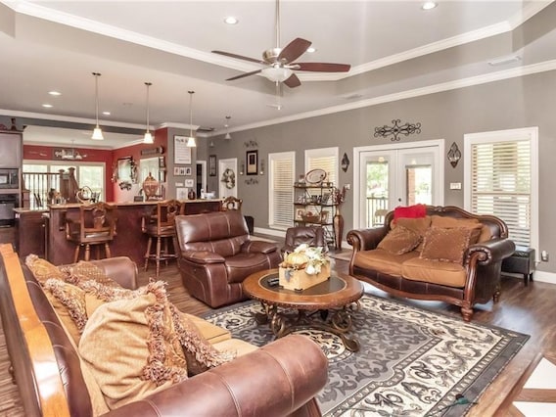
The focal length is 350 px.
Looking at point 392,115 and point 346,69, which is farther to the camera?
point 392,115

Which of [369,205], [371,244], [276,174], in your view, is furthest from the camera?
[276,174]

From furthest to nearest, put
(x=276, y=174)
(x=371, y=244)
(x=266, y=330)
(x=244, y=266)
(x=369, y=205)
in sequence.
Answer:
1. (x=276, y=174)
2. (x=369, y=205)
3. (x=371, y=244)
4. (x=244, y=266)
5. (x=266, y=330)

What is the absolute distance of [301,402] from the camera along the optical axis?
3.96ft

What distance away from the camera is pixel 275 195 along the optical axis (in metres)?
8.70

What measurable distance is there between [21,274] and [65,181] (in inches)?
368

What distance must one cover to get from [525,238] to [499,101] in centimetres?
198

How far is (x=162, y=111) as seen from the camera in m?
7.36

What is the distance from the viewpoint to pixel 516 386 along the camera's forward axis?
2.32 meters

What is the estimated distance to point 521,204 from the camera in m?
5.00

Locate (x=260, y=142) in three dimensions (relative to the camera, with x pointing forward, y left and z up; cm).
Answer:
(894, 44, 168)

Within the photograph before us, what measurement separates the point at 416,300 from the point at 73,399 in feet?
12.0

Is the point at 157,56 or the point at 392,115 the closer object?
the point at 157,56

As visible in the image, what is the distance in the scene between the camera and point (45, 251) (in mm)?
5370

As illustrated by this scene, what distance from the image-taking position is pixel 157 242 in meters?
5.65

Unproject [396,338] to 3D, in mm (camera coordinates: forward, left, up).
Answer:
(2957, -993, -1083)

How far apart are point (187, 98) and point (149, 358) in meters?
5.84

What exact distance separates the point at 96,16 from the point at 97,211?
2.42 meters

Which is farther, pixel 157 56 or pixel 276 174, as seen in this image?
pixel 276 174

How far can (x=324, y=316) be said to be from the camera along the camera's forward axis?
3255 millimetres

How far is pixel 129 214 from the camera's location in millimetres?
5540

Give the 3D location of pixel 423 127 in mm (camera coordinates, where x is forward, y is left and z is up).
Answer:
(5930, -2433, 1353)

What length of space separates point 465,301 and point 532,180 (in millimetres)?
2598
